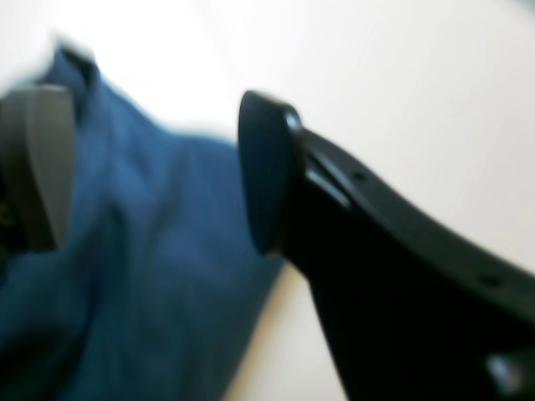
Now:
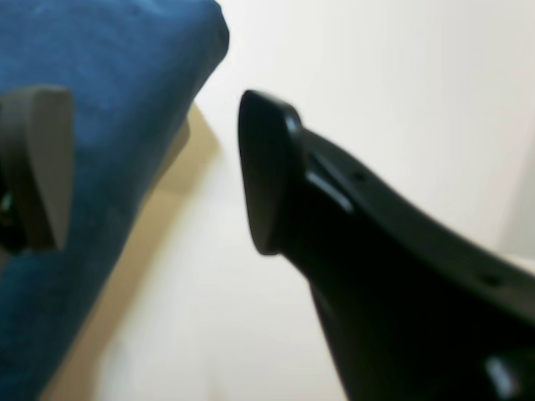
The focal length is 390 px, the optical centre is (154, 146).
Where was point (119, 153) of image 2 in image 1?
[246, 309]
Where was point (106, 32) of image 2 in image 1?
[235, 190]
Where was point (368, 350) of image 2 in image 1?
on the gripper
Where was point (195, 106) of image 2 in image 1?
hidden
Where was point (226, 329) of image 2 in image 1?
out of view
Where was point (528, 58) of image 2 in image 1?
out of view
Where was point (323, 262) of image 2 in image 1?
on the gripper
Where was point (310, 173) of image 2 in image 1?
on the gripper
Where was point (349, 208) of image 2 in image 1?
on the gripper
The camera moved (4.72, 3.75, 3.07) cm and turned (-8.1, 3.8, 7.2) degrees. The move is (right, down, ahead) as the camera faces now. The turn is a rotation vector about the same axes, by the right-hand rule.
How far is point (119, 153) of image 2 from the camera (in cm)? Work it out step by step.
Same point in image 1: (246, 309)
Lens distortion: small
Without the rotation = (246, 309) rotated by (8.1, -3.8, -7.2) degrees = (231, 236)
Shift in x = 231 - 119 = 112 px
Pixels from centre = 231 - 154 = 77 px
Depth = (focal length * move right - pixels from centre * move ahead) / shift = (390 * 4.72 - 77 * 3.07) / 112 = (1840.8 - 236.39) / 112 = 1604.41 / 112 = 14.3 cm
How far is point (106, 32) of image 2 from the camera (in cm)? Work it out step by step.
Same point in image 1: (235, 190)
Lens distortion: small
Without the rotation = (235, 190) rotated by (8.1, -3.8, -7.2) degrees = (209, 126)
Shift in x = 209 - 106 = 103 px
Pixels from centre = 209 - 154 = 55 px
Depth = (focal length * move right - pixels from centre * move ahead) / shift = (390 * 4.72 - 55 * 3.07) / 103 = (1840.8 - 168.85) / 103 = 1671.95 / 103 = 16.2 cm
